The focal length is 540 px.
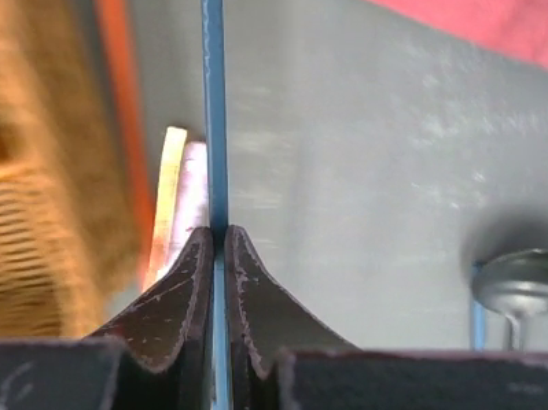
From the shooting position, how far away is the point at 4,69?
19.0 cm

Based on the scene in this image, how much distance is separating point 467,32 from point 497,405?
21.3 cm

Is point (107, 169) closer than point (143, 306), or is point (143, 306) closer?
point (143, 306)

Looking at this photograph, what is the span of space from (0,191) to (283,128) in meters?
0.157

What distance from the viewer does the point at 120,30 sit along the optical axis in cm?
24.0

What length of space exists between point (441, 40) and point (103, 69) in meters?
0.154

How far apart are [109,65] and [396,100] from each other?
0.135 meters

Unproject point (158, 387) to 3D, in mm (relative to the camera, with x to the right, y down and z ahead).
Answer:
(-9, 15, 44)

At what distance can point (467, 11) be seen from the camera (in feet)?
0.708

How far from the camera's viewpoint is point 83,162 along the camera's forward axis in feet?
0.758

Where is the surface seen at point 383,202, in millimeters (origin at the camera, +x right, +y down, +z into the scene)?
(52, -2, 260)

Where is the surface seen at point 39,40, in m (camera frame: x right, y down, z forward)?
(-0.094, -0.066, 0.205)

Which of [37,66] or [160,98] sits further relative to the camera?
[160,98]

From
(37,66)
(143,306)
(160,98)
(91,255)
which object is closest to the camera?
(143,306)

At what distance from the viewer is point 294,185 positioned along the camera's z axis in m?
0.263

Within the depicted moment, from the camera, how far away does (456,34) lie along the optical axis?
22.0 centimetres

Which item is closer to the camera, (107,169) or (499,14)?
(499,14)

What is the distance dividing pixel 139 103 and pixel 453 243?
0.165 meters

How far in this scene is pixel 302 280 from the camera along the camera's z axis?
0.284 meters

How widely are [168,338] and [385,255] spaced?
207 millimetres

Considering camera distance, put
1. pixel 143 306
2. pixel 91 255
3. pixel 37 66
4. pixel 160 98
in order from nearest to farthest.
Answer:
1. pixel 143 306
2. pixel 37 66
3. pixel 91 255
4. pixel 160 98

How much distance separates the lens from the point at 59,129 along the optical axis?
21.3cm

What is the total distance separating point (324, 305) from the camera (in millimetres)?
288
